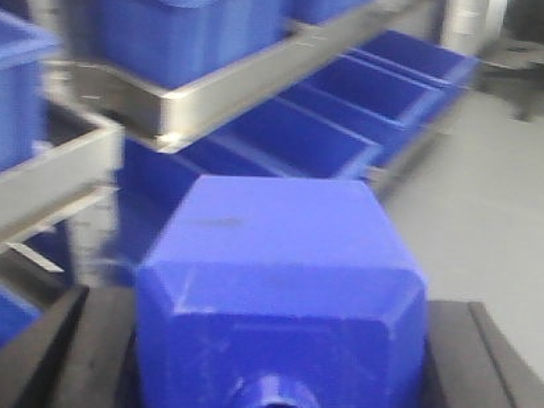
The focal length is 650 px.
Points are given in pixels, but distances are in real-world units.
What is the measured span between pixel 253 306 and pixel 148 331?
0.055 ft

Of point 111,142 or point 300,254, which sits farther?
point 111,142

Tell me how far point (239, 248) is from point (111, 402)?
31mm

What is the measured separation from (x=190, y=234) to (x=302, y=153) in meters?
1.728

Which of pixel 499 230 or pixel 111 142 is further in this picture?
pixel 499 230

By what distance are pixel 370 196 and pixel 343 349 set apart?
5.2cm

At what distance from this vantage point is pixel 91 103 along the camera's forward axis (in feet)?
3.177

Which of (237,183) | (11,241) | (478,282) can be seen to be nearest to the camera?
(237,183)

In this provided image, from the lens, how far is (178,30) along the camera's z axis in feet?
2.915

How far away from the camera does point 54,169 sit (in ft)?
2.553

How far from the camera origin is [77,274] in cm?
96.3

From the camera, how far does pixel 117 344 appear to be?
3.83 inches

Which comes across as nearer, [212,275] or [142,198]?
[212,275]

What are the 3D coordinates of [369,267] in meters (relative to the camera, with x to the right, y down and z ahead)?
(0.015, 0.010, 0.098)

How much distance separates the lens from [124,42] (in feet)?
3.095

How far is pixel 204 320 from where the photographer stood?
3.57 inches

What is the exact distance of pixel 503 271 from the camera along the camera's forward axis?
2152 mm

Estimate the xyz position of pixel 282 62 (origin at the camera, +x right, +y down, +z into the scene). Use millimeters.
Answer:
(19, -255, 1170)

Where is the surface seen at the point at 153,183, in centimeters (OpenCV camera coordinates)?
(-29.6, -5.1, 161.8)

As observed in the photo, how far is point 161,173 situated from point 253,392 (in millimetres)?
1515

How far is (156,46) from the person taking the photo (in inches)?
35.98

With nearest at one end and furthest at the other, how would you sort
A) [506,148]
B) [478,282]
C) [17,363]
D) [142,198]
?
[17,363] → [142,198] → [478,282] → [506,148]

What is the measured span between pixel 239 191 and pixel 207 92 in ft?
2.871
